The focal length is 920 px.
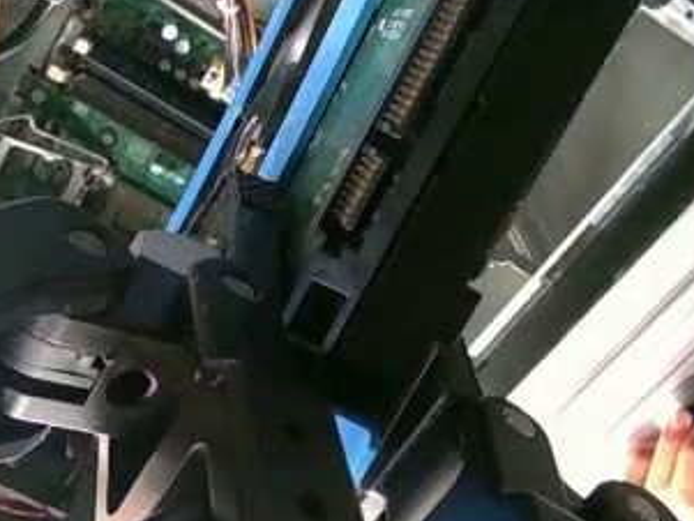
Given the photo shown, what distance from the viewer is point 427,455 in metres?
0.13

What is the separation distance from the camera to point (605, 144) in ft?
1.46

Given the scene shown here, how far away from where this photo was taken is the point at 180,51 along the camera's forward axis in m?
0.48

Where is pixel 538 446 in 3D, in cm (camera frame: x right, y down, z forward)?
(2.5, 2.5, 12.3)

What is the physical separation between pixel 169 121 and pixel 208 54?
0.134ft

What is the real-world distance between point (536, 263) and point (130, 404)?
0.31 m

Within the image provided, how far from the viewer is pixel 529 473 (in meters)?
0.12

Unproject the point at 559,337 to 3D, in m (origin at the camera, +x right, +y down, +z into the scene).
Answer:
(0.089, 0.033, 0.394)

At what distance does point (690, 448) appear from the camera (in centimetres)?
59.9

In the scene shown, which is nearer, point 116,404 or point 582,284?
point 116,404

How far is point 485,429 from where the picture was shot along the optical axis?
0.396 feet

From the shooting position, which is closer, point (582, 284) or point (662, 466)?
point (582, 284)

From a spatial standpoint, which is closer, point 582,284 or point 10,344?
point 10,344

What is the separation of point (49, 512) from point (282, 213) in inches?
13.73

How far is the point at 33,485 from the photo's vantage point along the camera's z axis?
45.2cm

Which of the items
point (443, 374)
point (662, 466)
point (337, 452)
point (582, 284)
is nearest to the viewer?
point (337, 452)

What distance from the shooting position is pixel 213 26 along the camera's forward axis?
1.576ft

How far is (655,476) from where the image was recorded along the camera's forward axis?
612 mm

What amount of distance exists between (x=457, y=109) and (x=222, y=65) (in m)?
0.38

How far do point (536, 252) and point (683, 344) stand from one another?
0.26 metres

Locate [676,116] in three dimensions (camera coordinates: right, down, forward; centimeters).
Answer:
(12.4, -5.4, 36.2)

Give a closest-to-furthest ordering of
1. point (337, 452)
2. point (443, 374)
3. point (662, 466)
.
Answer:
point (337, 452) < point (443, 374) < point (662, 466)

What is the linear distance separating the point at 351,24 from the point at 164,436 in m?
0.09
